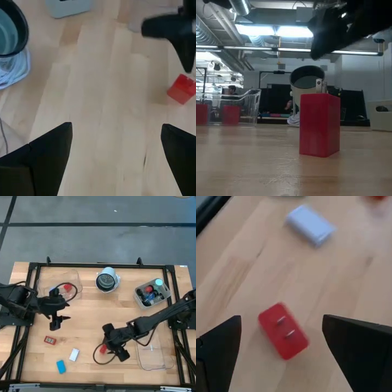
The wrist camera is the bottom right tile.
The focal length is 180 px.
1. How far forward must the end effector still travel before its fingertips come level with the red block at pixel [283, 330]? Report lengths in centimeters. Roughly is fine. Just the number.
4
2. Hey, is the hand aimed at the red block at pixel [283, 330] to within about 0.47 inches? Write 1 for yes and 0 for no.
0
